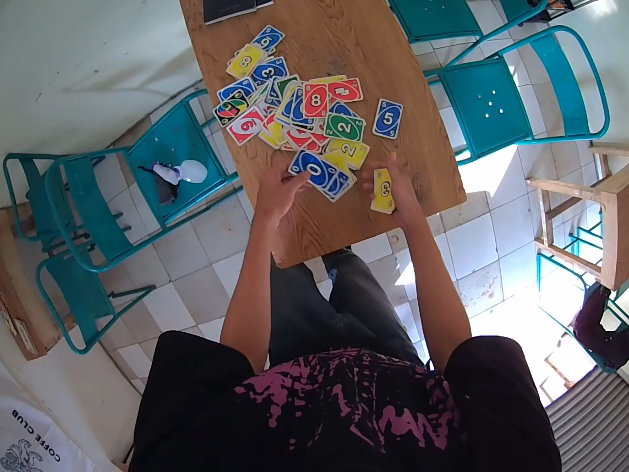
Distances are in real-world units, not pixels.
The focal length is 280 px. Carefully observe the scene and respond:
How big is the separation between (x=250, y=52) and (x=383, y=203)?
17.87 inches

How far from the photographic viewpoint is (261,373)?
1.004ft

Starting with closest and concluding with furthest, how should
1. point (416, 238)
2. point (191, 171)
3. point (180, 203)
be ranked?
1. point (416, 238)
2. point (191, 171)
3. point (180, 203)

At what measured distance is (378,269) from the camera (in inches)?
56.17

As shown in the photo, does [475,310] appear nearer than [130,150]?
No

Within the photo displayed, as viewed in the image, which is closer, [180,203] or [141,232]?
[180,203]

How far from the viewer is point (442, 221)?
4.310 feet

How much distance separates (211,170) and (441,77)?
81.9 cm

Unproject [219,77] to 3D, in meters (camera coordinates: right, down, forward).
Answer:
(-0.224, -0.367, 0.554)

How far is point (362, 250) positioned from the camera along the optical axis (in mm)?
1499

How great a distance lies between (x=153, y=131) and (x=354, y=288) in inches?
33.41

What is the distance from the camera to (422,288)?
1.455ft

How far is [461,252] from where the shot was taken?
1.333 metres

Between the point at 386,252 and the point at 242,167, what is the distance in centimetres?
102.6

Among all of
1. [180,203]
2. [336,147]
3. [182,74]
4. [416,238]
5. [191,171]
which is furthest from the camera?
[182,74]

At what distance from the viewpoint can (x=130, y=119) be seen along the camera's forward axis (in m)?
1.075

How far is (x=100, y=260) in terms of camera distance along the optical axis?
2.132ft

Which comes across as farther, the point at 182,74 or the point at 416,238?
the point at 182,74

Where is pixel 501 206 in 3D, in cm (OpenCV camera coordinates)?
(101.7, -16.3, 127.7)

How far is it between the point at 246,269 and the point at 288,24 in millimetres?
556

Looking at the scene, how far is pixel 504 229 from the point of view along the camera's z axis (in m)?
1.305

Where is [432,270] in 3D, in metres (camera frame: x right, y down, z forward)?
(0.195, 0.057, 0.433)

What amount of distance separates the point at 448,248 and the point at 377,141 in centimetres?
96.9
